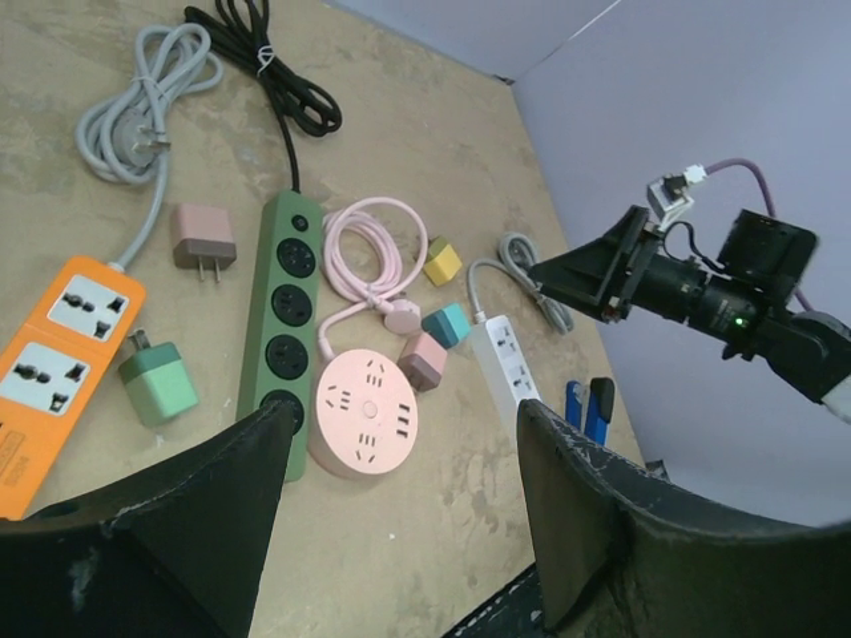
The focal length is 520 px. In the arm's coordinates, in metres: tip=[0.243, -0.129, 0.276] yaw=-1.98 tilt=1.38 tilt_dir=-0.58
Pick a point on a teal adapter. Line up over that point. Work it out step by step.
Teal adapter: pixel (154, 375)
Going straight down, the gripper lands at: (126, 507)
Error right in the picture ≈ -0.013 m (measured parallel to the ground, though from here the point appears right of the landing spot)
Error up in the picture ≈ 0.072 m
Picture right, in the arm's axes = (cos(yaw), sin(yaw)) = (cos(-1.98), sin(-1.98)) = (-0.398, -0.917)
Picture up, in the arm's axes = (-sin(yaw), cos(yaw)) = (0.917, -0.398)
Move = error right · picture right + error up · picture up = -0.013 · (-0.398, -0.917) + 0.072 · (0.917, -0.398) = (0.071, -0.017) m
Target = tip + move = (0.243, -0.129) + (0.071, -0.017) = (0.314, -0.146) m
Length of the move = √(0.071² + (-0.017)²) = 0.073 m
Lined up already (within 0.02 m)? 0.073 ≥ 0.02, so no
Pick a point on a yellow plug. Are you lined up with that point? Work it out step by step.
Yellow plug: pixel (442, 266)
Going straight down, the gripper lands at: (126, 507)
Error right in the picture ≈ 0.250 m
Error up in the picture ≈ 0.280 m
Picture right, in the arm's axes = (cos(yaw), sin(yaw)) = (cos(-1.98), sin(-1.98)) = (-0.398, -0.917)
Picture up, in the arm's axes = (-sin(yaw), cos(yaw)) = (0.917, -0.398)
Move = error right · picture right + error up · picture up = 0.250 · (-0.398, -0.917) + 0.280 · (0.917, -0.398) = (0.157, -0.341) m
Target = tip + move = (0.243, -0.129) + (0.157, -0.341) = (0.400, -0.470) m
Length of the move = √(0.157² + (-0.341)²) = 0.375 m
Lined up (within 0.02 m)? 0.375 ≥ 0.02, so no
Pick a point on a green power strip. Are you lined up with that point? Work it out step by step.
Green power strip: pixel (279, 355)
Going straight down, the gripper lands at: (126, 507)
Error right in the picture ≈ 0.073 m
Error up in the picture ≈ 0.116 m
Picture right, in the arm's axes = (cos(yaw), sin(yaw)) = (cos(-1.98), sin(-1.98)) = (-0.398, -0.917)
Picture up, in the arm's axes = (-sin(yaw), cos(yaw)) = (0.917, -0.398)
Move = error right · picture right + error up · picture up = 0.073 · (-0.398, -0.917) + 0.116 · (0.917, -0.398) = (0.077, -0.113) m
Target = tip + move = (0.243, -0.129) + (0.077, -0.113) = (0.320, -0.242) m
Length of the move = √(0.077² + (-0.113)²) = 0.137 m
Lined up (within 0.02 m)? 0.137 ≥ 0.02, so no
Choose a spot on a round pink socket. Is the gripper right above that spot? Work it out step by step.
Round pink socket: pixel (364, 432)
Going straight down, the gripper lands at: (126, 507)
Error right in the picture ≈ 0.158 m
Error up in the picture ≈ 0.072 m
Picture right, in the arm's axes = (cos(yaw), sin(yaw)) = (cos(-1.98), sin(-1.98)) = (-0.398, -0.917)
Picture up, in the arm's axes = (-sin(yaw), cos(yaw)) = (0.917, -0.398)
Move = error right · picture right + error up · picture up = 0.158 · (-0.398, -0.917) + 0.072 · (0.917, -0.398) = (0.003, -0.174) m
Target = tip + move = (0.243, -0.129) + (0.003, -0.174) = (0.246, -0.303) m
Length of the move = √(0.003² + (-0.174)²) = 0.174 m
Lined up (within 0.02 m)? 0.174 ≥ 0.02, so no
